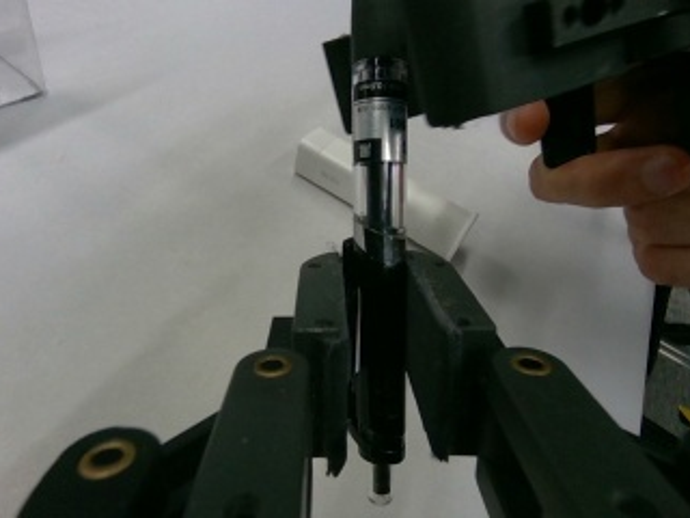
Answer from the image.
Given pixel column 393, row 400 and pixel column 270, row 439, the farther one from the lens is pixel column 393, row 400.
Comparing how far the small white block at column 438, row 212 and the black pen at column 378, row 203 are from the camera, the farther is the small white block.
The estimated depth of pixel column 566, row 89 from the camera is 9 cm.
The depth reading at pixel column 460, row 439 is 7 cm.
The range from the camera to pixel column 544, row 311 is 22 cm.
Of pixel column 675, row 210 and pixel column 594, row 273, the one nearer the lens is pixel column 675, row 210.
